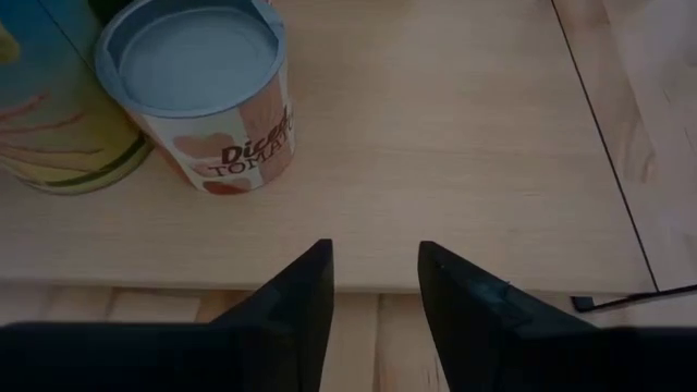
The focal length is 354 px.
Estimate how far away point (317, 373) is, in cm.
8.0
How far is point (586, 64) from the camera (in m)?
0.273
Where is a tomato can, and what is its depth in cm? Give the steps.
Pixel: (201, 99)
Edge pixels: (114, 97), (289, 97)
Apparent size = 289 - 114 = 175 px
Real size ≈ 6.0 cm
Depth = focal length × real size / apparent size = 354 × 6.0 / 175 = 12.1 cm
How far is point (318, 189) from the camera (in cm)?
16.9
